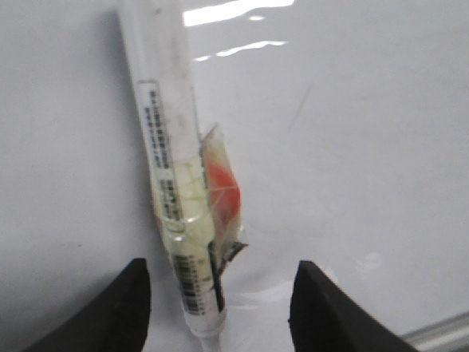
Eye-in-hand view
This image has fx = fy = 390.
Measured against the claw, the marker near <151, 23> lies left.
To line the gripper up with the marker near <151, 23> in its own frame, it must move 73 mm up.
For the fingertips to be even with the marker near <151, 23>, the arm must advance 14 mm.
